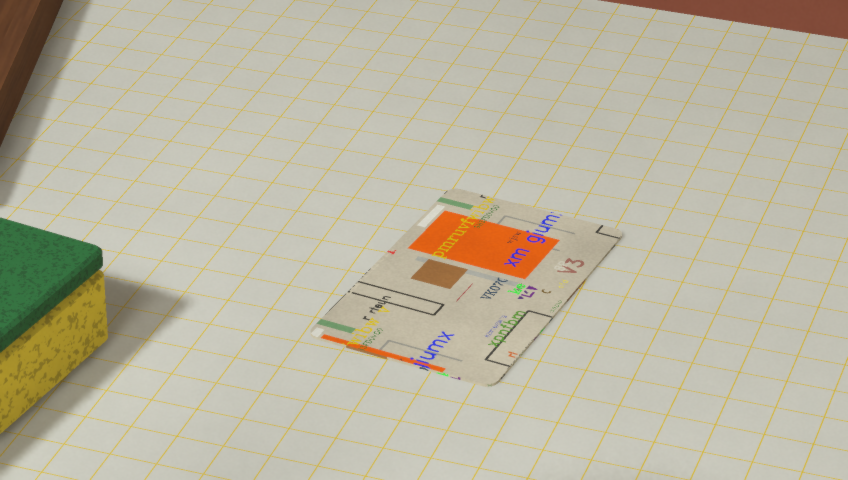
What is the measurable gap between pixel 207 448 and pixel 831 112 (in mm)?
247

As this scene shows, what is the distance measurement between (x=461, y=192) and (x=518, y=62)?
0.084 metres

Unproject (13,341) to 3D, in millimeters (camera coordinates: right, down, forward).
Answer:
(-100, 25, 678)

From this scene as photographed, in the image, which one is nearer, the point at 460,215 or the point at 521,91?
the point at 460,215

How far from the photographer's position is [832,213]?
78.0 cm

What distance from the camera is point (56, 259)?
2.301 feet

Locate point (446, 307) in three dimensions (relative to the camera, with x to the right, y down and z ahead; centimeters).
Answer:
(0.6, 1.8, 73.6)

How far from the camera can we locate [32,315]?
26.89 inches

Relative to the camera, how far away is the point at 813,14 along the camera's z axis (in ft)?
8.284

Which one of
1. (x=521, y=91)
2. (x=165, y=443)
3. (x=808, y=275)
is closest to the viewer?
(x=165, y=443)

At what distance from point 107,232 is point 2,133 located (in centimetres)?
6.3

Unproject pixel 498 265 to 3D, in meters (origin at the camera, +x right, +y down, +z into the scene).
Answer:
(0.020, 0.007, 0.754)

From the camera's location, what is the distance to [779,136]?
32.20 inches

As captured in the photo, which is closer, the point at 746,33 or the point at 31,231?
the point at 31,231

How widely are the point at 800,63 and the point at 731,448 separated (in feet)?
0.685

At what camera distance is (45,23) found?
34.12 inches

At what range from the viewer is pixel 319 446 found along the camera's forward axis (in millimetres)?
683

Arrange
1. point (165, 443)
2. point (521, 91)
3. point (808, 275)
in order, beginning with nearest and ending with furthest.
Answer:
point (165, 443) → point (808, 275) → point (521, 91)

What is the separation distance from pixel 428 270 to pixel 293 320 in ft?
0.141

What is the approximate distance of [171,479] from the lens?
26.40 inches

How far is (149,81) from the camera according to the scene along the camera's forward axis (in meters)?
0.846

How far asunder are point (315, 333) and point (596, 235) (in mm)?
91

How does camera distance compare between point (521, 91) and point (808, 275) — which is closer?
point (808, 275)
